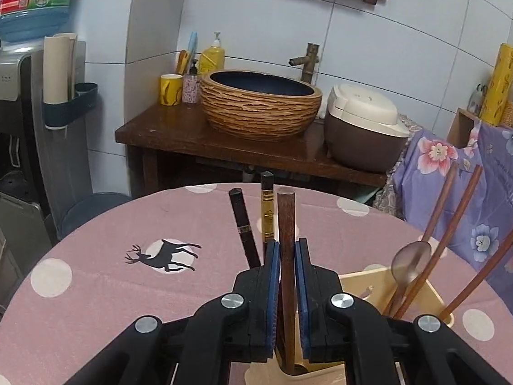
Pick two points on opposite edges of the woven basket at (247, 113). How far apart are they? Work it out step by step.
Physical size ≈ 33.2 cm
Opposite edges: (200, 100), (314, 116)
Size in the image = √((314 - 200)² + (116 - 100)²) = 115 px
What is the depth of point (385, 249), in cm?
46.6
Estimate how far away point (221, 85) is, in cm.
70.2
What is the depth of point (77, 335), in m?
0.21
